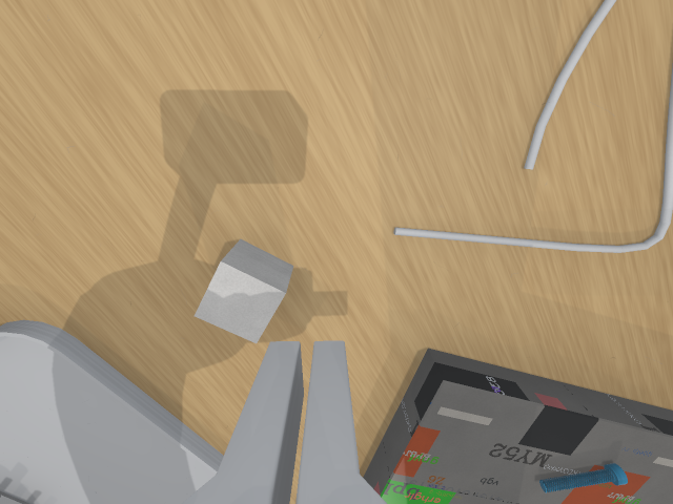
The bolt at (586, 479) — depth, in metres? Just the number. 0.164
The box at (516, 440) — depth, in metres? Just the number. 0.161
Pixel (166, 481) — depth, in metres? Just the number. 0.199
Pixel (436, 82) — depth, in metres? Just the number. 0.124
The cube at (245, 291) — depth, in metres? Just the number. 0.124
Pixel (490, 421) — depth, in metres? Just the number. 0.156
